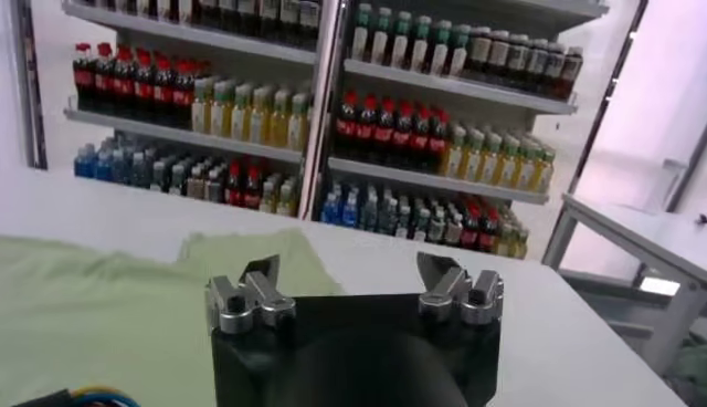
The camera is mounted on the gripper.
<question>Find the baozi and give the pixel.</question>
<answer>Baozi not found</answer>
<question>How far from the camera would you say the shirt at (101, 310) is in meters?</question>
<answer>~0.34 m</answer>
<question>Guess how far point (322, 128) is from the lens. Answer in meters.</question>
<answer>~1.26 m</answer>
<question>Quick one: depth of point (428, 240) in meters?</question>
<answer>~1.51 m</answer>
